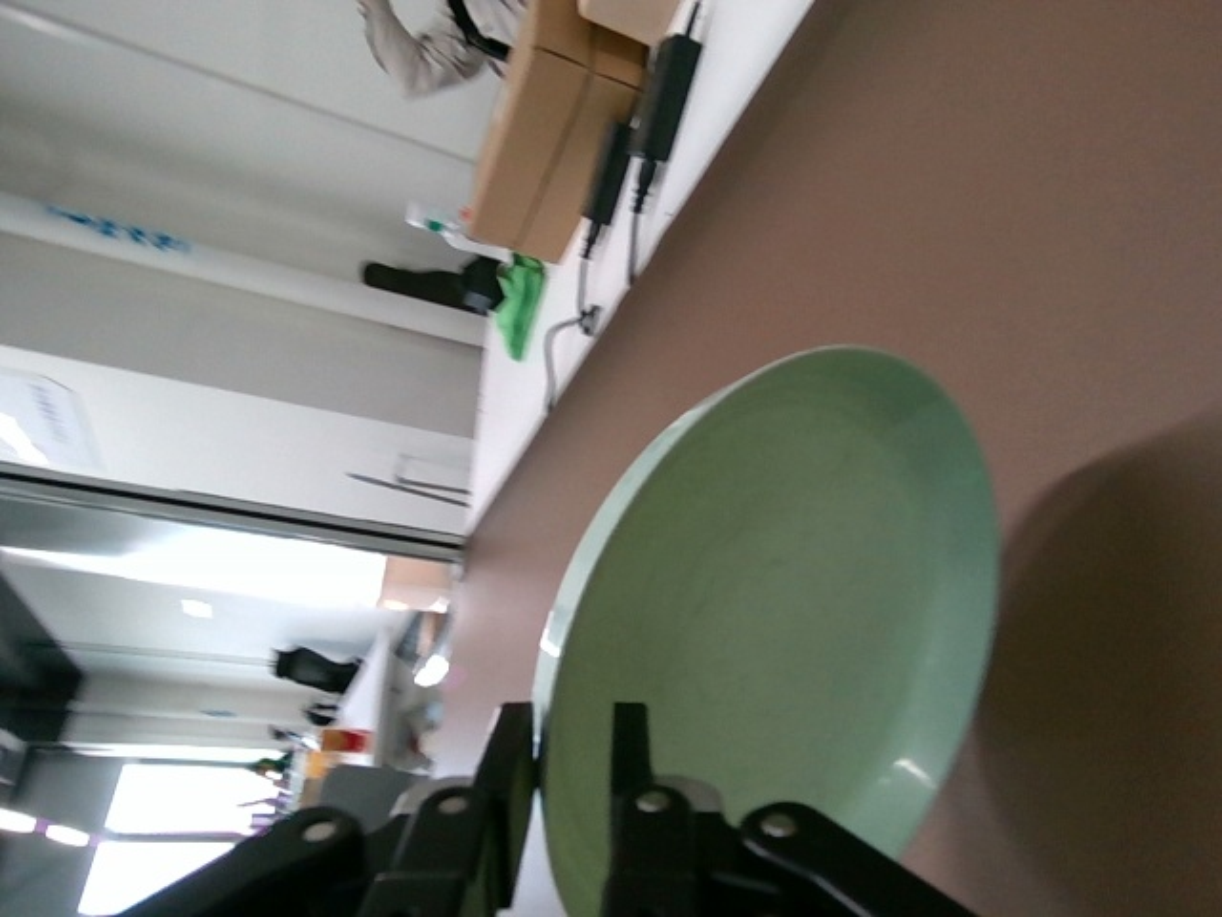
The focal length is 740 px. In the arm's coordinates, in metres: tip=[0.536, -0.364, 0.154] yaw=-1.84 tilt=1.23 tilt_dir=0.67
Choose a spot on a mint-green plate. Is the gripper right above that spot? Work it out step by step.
Mint-green plate: pixel (783, 577)
Going straight down, the gripper lands at: (1075, 766)
Offset right in the image ≈ 0.006 m (measured parallel to the ground, though from here the point appears left of the landing spot)
Offset up in the image ≈ 0.044 m
Image right, in the arm's axes = (cos(yaw), sin(yaw)) = (cos(-1.84), sin(-1.84)) = (-0.266, -0.964)
Image up, in the arm's axes = (-sin(yaw), cos(yaw)) = (0.964, -0.266)
Move = offset right × image right + offset up × image up = 0.006 × (-0.266, -0.964) + 0.044 × (0.964, -0.266) = (0.041, -0.017) m
Goal = tip + move = (0.536, -0.364) + (0.041, -0.017) = (0.577, -0.381) m
Distance to move = √(0.041² + (-0.017)²) = 0.044 m
Lined up (within 0.02 m)? 0.044 ≥ 0.02, so no
